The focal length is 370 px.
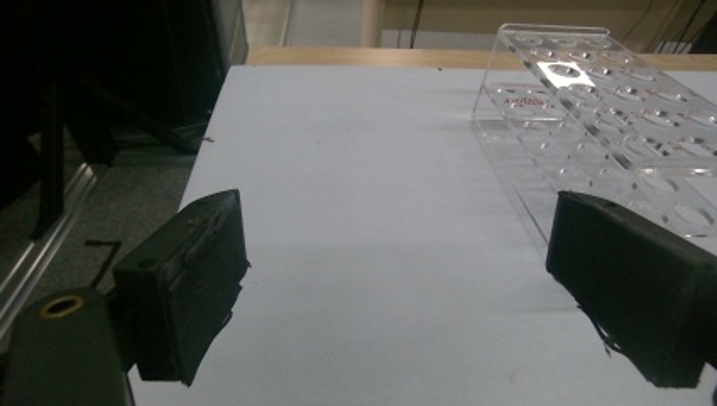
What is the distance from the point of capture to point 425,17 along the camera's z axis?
1.42m

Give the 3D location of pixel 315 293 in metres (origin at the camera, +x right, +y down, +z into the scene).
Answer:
(-0.020, 0.042, 0.172)

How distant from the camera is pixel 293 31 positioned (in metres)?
2.35

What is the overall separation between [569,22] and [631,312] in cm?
175.5

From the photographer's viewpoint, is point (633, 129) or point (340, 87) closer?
point (633, 129)

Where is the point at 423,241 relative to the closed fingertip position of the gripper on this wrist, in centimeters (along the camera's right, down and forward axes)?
(2.6, 1.9, 8.8)

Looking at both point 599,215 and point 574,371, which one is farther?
point 574,371

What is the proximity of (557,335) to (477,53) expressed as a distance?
38.6 cm

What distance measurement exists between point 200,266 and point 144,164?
53.83 inches

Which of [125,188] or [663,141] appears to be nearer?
[663,141]

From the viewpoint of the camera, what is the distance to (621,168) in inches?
5.82

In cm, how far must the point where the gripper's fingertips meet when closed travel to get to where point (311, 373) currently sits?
7.9

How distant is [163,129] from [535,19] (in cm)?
145.6

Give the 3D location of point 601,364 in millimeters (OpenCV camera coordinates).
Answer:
(103, 69, 155)

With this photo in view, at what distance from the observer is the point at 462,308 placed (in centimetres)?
17.0

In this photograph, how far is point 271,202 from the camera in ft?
0.70

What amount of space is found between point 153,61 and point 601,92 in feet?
4.19

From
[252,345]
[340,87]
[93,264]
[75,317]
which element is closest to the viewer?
[75,317]

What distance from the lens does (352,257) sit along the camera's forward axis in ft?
0.62

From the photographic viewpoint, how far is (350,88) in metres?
0.33

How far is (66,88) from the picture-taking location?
1050mm

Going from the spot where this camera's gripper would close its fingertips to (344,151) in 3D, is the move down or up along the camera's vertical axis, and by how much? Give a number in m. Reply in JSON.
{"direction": "up", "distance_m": 0.038}

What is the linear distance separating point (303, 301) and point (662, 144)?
172 millimetres

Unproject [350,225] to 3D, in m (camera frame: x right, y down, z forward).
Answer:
(-0.004, 0.013, 0.205)

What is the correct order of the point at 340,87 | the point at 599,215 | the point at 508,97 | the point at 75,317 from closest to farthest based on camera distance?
the point at 75,317 < the point at 599,215 < the point at 508,97 < the point at 340,87

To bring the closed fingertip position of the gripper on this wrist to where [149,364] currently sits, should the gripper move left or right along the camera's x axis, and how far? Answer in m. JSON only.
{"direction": "left", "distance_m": 0.048}

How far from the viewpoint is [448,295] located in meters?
0.18
